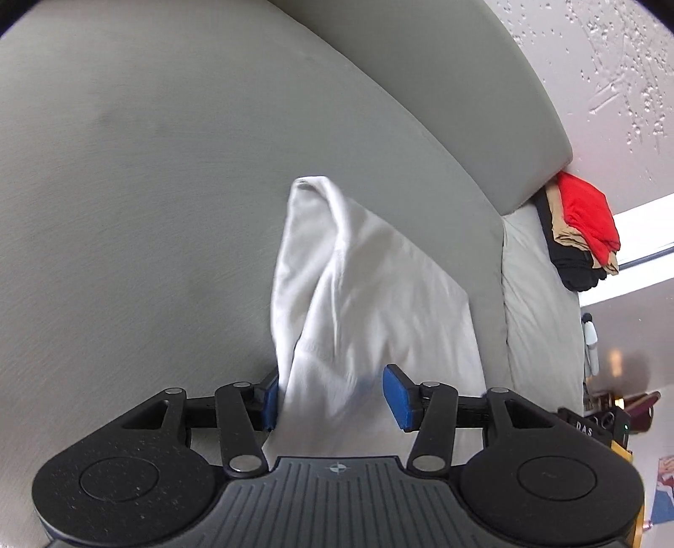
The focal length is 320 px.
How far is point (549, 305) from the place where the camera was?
444mm

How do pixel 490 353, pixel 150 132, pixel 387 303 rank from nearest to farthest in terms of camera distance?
1. pixel 150 132
2. pixel 387 303
3. pixel 490 353

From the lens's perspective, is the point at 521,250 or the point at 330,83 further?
the point at 521,250

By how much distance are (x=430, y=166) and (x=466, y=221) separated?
8.6 cm

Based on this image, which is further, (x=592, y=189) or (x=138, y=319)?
(x=592, y=189)

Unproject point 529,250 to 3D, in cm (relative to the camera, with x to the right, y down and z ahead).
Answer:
(34.7, -8.3, 49.5)

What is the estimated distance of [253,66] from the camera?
0.194 metres

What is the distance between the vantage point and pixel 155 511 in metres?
0.041

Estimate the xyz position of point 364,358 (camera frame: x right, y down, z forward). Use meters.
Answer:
(0.012, 0.033, 0.162)

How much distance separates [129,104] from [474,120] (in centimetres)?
50.9

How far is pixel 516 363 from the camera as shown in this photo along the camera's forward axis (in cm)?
39.6

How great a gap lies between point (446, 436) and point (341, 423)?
0.086 m

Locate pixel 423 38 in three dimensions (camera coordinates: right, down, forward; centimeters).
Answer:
(12.5, -38.8, 34.2)

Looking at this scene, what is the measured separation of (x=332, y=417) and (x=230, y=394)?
6.7cm

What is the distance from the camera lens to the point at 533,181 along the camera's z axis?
52.4cm

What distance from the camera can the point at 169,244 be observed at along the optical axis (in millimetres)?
116

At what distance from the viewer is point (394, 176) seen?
277 millimetres

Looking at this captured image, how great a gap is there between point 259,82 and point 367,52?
0.901 ft

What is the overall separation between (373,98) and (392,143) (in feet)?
0.236

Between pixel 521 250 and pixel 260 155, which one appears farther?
pixel 521 250

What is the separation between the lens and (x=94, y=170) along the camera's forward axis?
0.323ft

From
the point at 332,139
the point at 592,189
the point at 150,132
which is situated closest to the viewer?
the point at 150,132

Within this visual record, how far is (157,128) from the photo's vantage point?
126 millimetres
